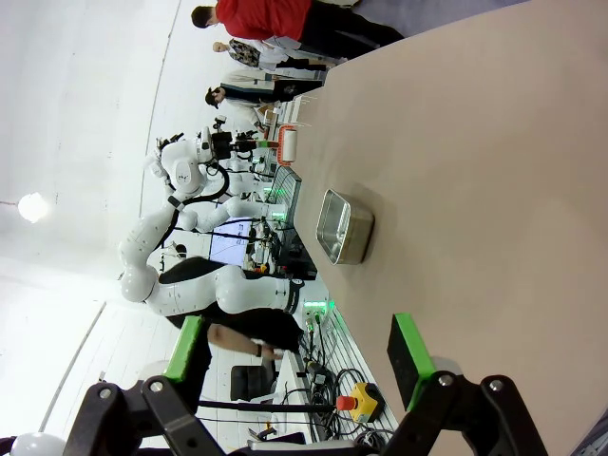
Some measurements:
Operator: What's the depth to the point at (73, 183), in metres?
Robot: 3.39
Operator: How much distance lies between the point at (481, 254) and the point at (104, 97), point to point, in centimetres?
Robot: 404
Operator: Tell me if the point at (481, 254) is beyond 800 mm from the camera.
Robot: no
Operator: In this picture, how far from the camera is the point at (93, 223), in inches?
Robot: 142
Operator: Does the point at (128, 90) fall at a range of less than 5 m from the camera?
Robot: yes
